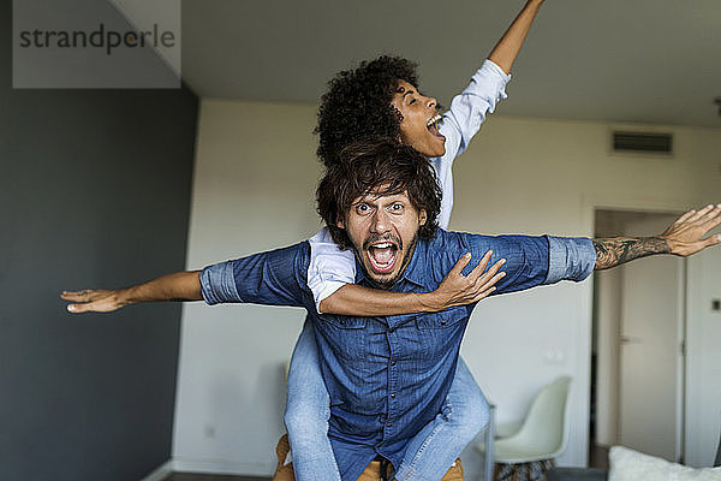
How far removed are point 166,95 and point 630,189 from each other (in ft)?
11.5

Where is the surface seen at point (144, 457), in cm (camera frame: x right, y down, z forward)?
(-144, 144, 460)

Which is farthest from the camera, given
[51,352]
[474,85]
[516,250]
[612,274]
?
[612,274]

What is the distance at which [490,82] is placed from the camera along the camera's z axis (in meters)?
1.94

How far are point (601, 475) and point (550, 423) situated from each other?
189 cm

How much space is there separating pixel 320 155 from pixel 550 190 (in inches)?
154

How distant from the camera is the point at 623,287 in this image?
6695 millimetres

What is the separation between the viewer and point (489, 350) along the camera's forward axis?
5242mm

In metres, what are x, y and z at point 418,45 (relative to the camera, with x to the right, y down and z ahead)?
(0.34, -1.15, 4.06)

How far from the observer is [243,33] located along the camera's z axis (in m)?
3.98

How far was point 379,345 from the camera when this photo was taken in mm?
1563

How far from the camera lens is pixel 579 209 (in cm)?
530

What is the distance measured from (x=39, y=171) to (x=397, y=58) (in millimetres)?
2022

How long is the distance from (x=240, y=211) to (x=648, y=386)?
365 cm

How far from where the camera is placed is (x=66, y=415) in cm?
350

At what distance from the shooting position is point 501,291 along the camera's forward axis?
62.2 inches

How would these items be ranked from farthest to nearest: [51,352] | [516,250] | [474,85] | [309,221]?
[309,221] > [51,352] > [474,85] > [516,250]

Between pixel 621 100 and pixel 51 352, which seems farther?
pixel 621 100

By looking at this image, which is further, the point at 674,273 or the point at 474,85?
the point at 674,273

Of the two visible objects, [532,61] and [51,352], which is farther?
[532,61]

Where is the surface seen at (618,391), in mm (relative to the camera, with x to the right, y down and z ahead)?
(2557, 1496, 6852)

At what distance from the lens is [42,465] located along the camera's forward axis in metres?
3.30

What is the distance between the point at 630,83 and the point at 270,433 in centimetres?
352
